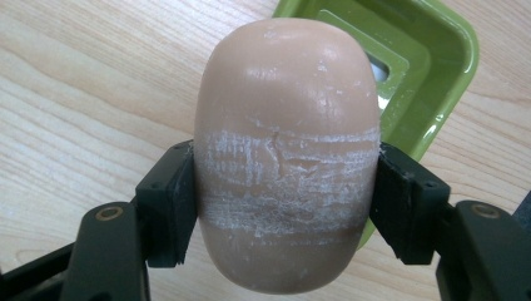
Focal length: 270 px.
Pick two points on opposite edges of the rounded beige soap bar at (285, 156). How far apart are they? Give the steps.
Real span ≈ 5.3 cm
Edges: (194, 156), (377, 156)
Span in the image = 377 - 194 = 183 px
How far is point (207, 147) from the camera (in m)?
0.08
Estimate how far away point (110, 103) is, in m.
0.15
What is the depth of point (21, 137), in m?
0.15
